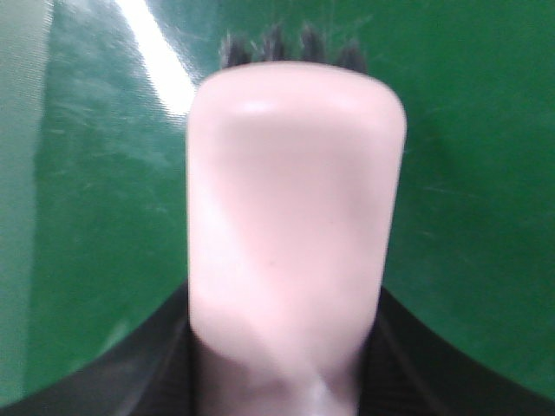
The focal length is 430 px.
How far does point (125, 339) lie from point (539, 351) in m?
0.226

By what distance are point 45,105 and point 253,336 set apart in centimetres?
17.8

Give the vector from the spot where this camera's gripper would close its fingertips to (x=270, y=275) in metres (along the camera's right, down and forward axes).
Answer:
(-0.001, -0.013, -0.033)

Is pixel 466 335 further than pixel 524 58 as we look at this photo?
Yes

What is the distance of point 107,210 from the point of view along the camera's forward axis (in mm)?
222

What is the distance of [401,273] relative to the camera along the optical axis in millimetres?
221

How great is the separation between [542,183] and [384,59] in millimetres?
96

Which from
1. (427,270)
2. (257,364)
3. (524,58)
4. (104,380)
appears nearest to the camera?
(104,380)

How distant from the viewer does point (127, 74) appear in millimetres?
206

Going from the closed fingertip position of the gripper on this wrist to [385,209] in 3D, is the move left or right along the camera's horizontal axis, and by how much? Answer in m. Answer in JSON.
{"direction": "right", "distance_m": 0.023}

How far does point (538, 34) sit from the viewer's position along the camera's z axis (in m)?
0.192

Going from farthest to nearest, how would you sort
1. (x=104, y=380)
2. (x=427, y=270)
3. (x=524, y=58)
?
(x=427, y=270) → (x=524, y=58) → (x=104, y=380)

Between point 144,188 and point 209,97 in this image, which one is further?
point 144,188

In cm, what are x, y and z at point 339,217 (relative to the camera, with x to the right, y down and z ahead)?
(1.2, 0.5, 8.4)

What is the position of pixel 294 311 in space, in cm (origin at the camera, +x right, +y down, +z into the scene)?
(0.4, 2.5, 9.0)

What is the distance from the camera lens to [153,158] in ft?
0.701

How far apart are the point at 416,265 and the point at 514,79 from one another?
9.9 cm

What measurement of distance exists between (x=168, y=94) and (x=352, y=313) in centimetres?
15.1

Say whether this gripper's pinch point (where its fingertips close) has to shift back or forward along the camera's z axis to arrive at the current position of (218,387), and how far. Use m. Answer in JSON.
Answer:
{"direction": "back", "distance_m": 0.023}

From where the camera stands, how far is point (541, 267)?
8.48 inches

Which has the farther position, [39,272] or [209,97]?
[39,272]

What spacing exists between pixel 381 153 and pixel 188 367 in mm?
66

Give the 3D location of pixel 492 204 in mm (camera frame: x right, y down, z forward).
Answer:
(104, 5, 209)

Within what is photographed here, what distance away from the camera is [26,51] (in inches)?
8.12

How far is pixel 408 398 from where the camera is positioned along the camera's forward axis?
0.266ft

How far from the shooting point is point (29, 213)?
0.738 feet

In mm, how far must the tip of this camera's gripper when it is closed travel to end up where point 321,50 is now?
121
